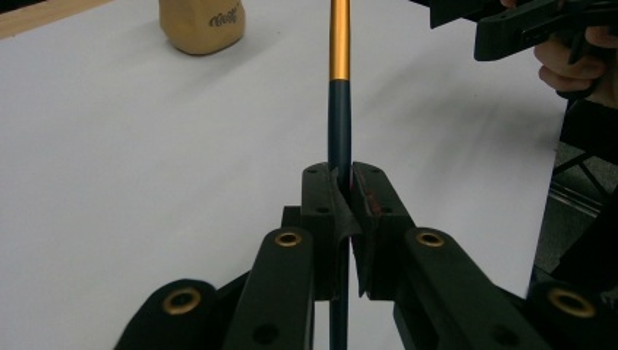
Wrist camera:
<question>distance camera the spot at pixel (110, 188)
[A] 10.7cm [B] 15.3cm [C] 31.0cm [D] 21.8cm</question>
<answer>D</answer>
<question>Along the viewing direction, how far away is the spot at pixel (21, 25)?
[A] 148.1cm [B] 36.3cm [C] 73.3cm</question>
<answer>B</answer>
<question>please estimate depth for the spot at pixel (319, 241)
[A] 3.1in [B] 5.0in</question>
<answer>A</answer>
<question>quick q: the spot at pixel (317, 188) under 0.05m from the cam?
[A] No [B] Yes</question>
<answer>A</answer>
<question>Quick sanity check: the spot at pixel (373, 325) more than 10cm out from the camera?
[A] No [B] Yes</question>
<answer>B</answer>
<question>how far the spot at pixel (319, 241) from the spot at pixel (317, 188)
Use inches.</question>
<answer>0.7in</answer>
